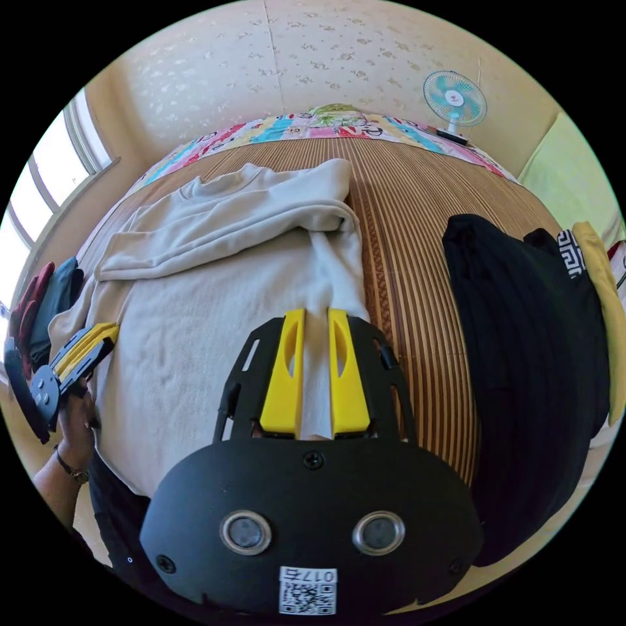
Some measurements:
From the camera's viewpoint, the farther of the spot at pixel column 434, row 427 and the spot at pixel column 375, row 227 is the spot at pixel column 375, row 227.
Of the spot at pixel column 165, row 294 and the spot at pixel column 169, row 439, the camera is closer to the spot at pixel column 169, row 439.
Of the spot at pixel column 340, row 417 and the spot at pixel column 260, row 243, the shallower in depth is the spot at pixel column 340, row 417.
From the spot at pixel column 434, row 427 to the spot at pixel column 169, row 439 it is 25 centimetres.
The spot at pixel column 192, row 287 appears at a camera distance of 19 centimetres.
From the spot at pixel column 375, row 227 to the spot at pixel column 340, row 417 it is 23 centimetres.
As the crow flies, the spot at pixel column 260, row 243 to the spot at pixel column 165, row 294 is 14 centimetres.
